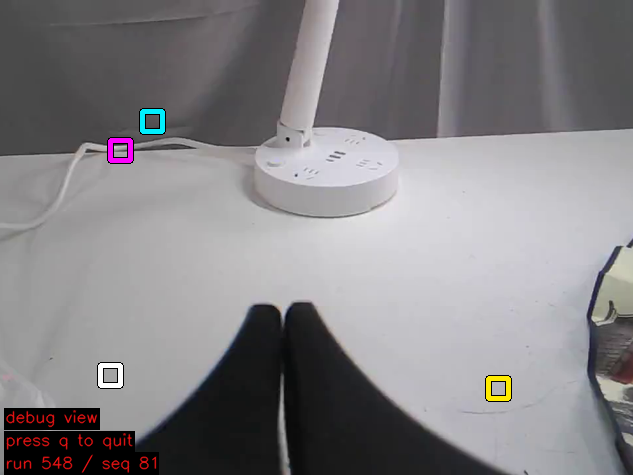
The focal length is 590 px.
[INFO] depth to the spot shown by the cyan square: 143.7 cm
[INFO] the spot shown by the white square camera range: 38.4 cm
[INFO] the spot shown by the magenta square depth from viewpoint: 69.7 cm
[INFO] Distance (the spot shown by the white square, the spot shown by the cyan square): 115.1 cm
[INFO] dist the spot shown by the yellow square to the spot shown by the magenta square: 50.8 cm
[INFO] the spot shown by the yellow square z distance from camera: 37.9 cm
